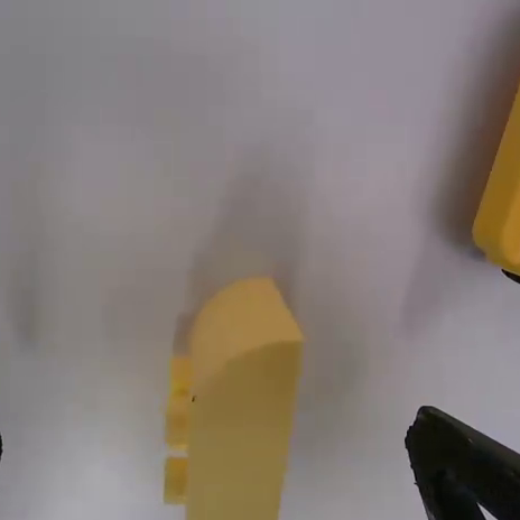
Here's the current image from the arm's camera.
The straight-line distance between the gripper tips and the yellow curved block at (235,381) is 0.03 meters.
